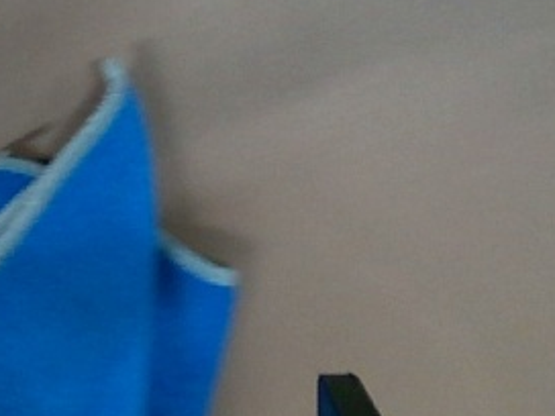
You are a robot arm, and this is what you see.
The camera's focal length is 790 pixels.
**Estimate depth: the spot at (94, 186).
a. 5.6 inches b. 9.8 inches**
b. 9.8 inches

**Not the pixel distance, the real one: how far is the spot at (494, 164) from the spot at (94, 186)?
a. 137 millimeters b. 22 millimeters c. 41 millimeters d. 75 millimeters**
a. 137 millimeters

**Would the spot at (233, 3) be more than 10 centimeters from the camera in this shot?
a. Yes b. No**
a. Yes

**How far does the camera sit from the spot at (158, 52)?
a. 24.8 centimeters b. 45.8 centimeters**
a. 24.8 centimeters

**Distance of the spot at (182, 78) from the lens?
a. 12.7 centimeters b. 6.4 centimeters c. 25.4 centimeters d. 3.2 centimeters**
c. 25.4 centimeters

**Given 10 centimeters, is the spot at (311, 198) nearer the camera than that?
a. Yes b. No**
b. No

